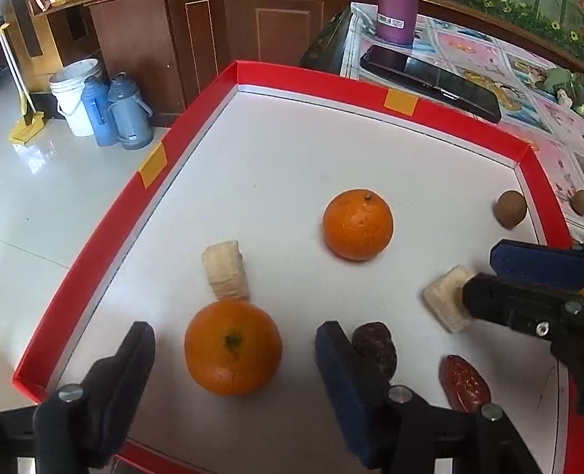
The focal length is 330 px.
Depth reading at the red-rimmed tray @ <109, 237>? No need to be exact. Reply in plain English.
Depth: 5 inches.
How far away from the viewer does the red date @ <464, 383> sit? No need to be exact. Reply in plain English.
Roughly 5 inches.
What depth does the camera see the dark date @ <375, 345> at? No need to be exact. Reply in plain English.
Close to 5 inches.
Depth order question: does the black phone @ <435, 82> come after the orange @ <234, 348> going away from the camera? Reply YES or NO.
YES
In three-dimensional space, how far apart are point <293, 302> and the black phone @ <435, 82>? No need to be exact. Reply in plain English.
12 inches or so.
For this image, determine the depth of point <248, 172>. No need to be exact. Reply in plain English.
I'd say 8 inches.
